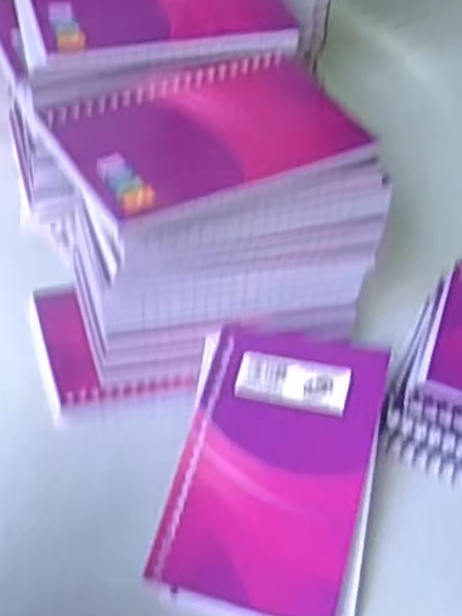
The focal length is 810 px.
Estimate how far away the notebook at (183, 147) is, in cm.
35.3
